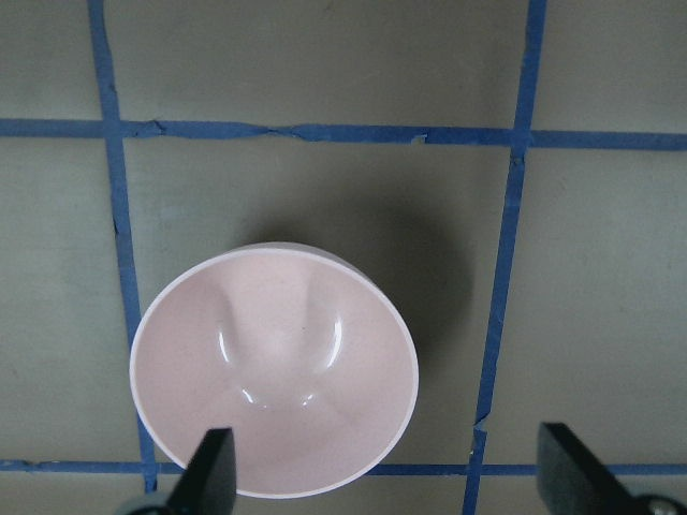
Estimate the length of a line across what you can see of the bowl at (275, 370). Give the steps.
True size ≈ 14.7 cm
Opposite edges: (147, 310), (404, 429)
Apparent size = √((404 - 147)² + (429 - 310)²) = 283 px
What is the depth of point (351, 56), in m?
0.271
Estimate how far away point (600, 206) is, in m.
0.299
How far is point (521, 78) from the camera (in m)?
0.276
